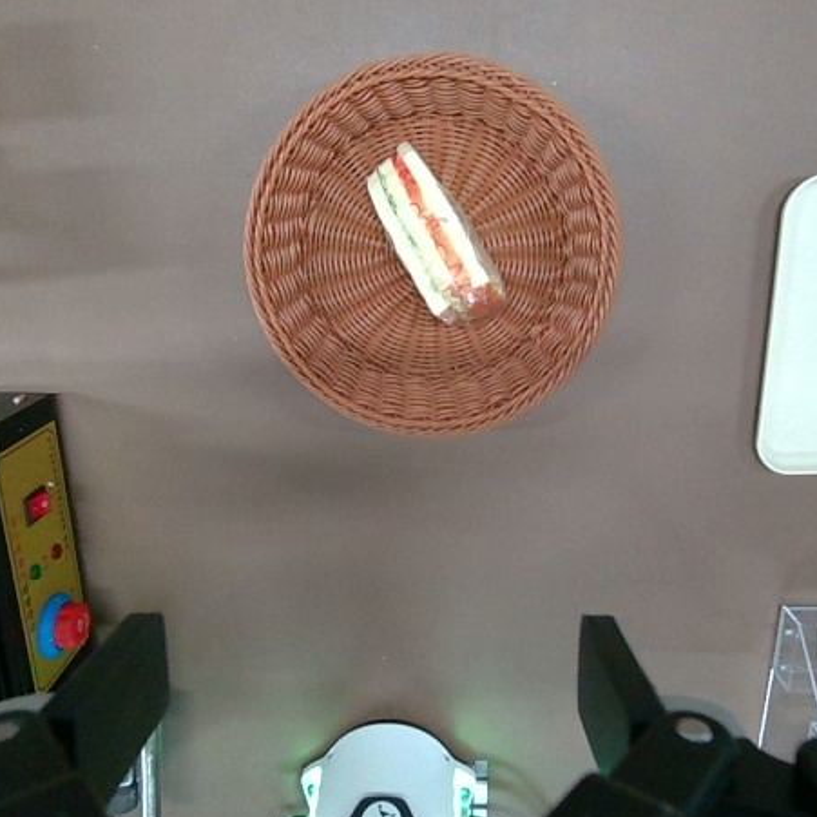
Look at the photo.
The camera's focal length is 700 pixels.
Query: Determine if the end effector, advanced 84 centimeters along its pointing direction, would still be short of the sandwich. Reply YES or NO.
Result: NO
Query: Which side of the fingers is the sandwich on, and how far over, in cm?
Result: right by 1.8 centimeters
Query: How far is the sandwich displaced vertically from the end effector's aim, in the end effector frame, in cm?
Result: up by 11.4 centimeters
